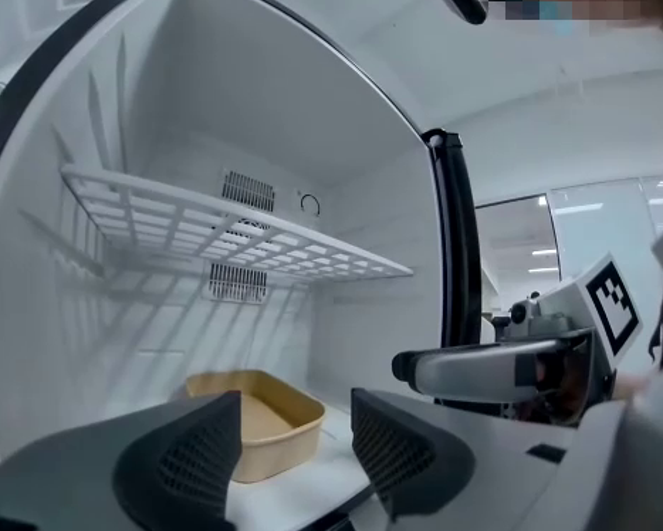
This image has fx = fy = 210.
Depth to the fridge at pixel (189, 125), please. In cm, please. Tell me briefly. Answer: 24.0cm.
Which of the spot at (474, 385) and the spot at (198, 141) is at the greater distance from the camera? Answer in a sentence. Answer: The spot at (198, 141) lies farther out.
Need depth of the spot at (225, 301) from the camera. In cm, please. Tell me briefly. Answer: About 27.4cm.
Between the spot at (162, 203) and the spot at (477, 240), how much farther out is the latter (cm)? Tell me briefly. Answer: Around 17.7cm deeper.
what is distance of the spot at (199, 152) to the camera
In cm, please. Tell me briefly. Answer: 26.6cm from the camera.
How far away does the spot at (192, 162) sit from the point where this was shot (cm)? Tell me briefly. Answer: Estimated at 25.7cm.
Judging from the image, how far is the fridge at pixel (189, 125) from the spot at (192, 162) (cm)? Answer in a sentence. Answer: It's about 5.6cm.
